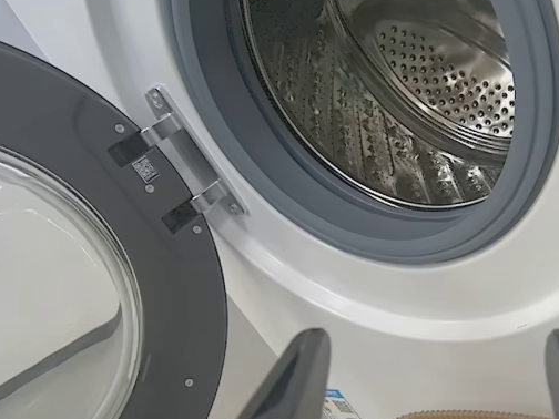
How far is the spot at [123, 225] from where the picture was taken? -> 46.7 cm
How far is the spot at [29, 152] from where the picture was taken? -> 44.7 cm
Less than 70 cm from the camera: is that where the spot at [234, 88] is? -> yep
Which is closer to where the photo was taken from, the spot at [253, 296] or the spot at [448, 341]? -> the spot at [448, 341]
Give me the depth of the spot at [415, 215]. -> 44.7 cm
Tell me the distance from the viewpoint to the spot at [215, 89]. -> 45.6 cm
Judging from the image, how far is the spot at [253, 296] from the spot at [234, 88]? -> 21.2 cm
